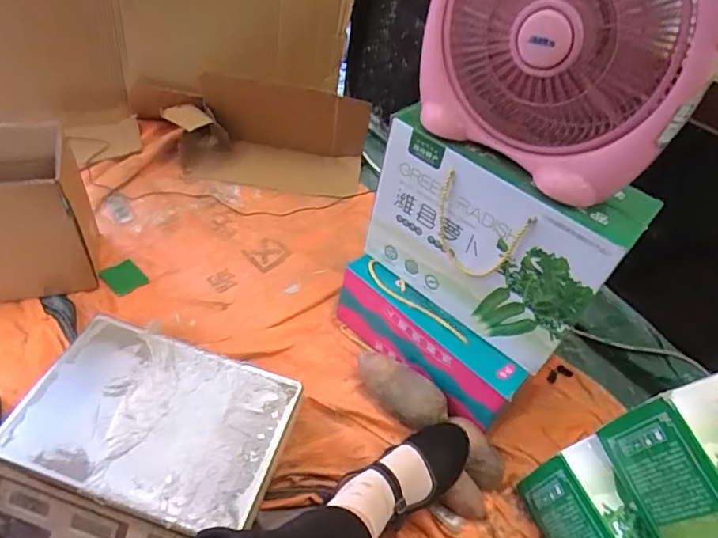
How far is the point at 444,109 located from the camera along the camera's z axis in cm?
68.8

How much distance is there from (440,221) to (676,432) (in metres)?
0.389

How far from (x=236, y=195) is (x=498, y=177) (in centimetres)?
70.7

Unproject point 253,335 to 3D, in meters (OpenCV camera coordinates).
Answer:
(-0.187, 0.118, 0.902)

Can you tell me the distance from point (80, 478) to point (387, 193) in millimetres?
562

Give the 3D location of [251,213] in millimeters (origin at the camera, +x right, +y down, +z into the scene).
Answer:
(-247, -129, 1175)

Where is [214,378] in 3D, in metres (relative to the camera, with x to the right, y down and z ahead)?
(-0.208, 0.158, 0.734)

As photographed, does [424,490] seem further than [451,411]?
No

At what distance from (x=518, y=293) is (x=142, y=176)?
881 millimetres

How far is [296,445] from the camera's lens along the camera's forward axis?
0.787 meters

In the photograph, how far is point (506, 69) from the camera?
0.613m

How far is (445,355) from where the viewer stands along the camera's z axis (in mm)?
799

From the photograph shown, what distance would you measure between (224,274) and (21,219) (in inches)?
13.96

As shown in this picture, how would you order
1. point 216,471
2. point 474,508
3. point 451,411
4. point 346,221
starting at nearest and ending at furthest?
point 216,471 < point 474,508 < point 451,411 < point 346,221

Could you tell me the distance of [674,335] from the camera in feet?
3.085

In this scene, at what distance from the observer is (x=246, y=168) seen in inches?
50.00

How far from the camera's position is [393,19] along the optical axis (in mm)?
1170

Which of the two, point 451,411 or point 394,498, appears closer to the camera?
point 394,498

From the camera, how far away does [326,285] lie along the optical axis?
100.4 centimetres

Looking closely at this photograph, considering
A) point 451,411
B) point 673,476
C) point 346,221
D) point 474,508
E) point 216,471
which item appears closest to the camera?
point 673,476

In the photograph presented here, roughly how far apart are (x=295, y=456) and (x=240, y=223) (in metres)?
0.558

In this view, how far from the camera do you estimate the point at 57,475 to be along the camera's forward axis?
616 millimetres

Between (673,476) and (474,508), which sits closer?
(673,476)
